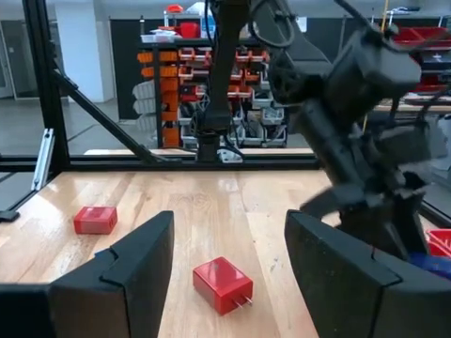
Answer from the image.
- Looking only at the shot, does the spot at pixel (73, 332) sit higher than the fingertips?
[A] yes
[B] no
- B
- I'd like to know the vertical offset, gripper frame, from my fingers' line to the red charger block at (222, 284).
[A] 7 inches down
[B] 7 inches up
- A
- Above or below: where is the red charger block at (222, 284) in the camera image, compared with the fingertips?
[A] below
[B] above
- A
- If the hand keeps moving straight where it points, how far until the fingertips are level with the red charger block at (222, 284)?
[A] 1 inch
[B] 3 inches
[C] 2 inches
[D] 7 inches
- D
